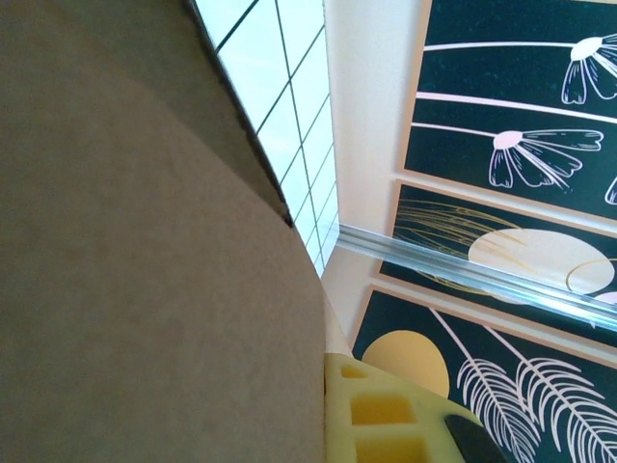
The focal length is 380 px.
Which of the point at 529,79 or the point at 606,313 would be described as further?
the point at 606,313

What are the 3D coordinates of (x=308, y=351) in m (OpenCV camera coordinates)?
(0.000, 0.019, 0.063)

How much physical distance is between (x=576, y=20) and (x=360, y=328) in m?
0.638

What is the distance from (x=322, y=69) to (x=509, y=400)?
694 millimetres

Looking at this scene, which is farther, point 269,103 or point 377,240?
point 377,240

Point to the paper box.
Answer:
[145, 270]

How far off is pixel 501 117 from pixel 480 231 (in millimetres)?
281

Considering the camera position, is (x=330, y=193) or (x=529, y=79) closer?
(x=529, y=79)

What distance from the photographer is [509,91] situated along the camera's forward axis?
46.7 centimetres

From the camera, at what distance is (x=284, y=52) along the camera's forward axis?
14.65 inches

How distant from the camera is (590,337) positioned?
76.2cm

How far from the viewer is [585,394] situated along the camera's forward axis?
0.717 metres

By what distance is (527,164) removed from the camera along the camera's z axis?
0.551 m

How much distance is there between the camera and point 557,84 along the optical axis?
43.8 cm

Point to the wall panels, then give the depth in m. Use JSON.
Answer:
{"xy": [511, 125], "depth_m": 0.507}

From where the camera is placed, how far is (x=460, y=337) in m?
0.800

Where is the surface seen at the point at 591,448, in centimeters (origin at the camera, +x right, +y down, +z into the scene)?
(50.9, 38.3, 67.7)

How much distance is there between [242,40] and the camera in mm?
301

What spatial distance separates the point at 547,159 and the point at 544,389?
46.8 centimetres
